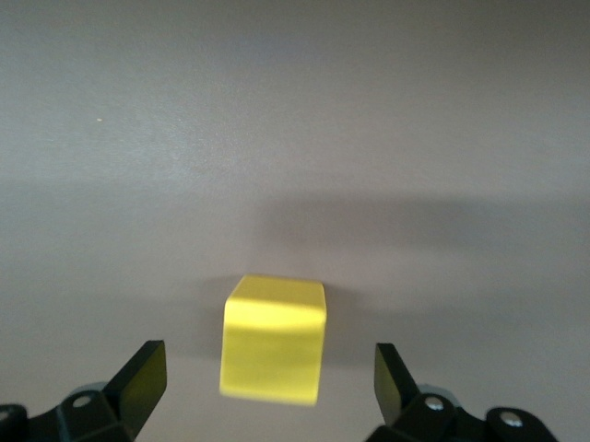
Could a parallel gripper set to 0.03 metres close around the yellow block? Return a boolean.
false
